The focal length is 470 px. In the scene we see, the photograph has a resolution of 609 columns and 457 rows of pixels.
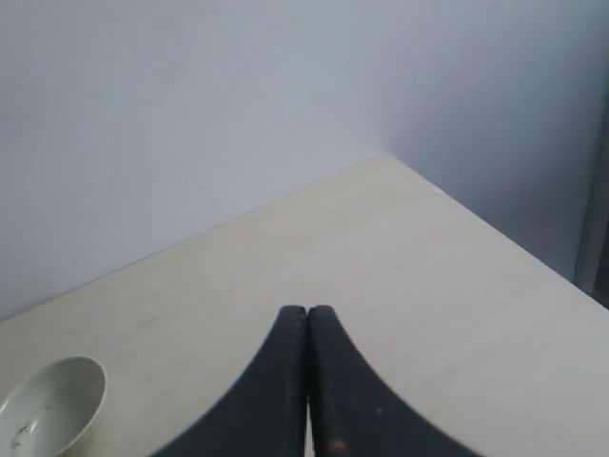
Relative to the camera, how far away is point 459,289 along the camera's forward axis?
1.881 ft

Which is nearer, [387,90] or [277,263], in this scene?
[277,263]

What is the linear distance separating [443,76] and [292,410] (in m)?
0.821

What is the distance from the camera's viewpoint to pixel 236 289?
2.159ft

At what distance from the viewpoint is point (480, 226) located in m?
0.652

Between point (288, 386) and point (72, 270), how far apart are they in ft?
2.437

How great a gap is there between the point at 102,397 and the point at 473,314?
41.6 cm

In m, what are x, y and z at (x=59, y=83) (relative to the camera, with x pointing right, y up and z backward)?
(-0.301, 0.158, -0.587)

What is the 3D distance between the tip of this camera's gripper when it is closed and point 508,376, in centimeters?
43.0

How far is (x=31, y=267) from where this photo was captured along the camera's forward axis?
0.701 m

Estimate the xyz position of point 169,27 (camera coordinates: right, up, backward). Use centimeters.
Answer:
(-16.9, 23.3, -60.1)

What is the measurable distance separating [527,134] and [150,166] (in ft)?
2.454

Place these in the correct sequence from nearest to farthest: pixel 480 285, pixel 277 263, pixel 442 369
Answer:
pixel 442 369, pixel 480 285, pixel 277 263

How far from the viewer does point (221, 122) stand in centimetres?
69.6

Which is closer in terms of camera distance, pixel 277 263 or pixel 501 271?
pixel 501 271

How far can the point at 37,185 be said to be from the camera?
0.641 m

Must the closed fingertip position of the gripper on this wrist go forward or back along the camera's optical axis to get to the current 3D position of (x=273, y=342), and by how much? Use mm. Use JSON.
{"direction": "back", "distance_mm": 24}

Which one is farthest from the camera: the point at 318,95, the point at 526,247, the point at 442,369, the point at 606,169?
the point at 526,247

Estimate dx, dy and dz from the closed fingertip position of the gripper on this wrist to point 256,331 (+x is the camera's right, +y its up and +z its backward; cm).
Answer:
(-6.0, -11.9, -47.1)

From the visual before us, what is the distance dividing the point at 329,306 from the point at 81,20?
457 millimetres

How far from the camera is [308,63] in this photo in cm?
70.0

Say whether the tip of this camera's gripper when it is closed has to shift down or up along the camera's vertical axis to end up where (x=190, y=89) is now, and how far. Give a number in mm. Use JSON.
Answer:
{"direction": "up", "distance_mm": 201}

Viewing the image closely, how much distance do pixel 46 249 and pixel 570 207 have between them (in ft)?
3.772

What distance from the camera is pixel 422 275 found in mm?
604

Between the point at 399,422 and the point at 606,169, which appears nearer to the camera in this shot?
the point at 399,422

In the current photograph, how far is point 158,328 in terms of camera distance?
63.4 cm

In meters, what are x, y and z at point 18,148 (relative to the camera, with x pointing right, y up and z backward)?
(-0.364, 0.080, -0.607)
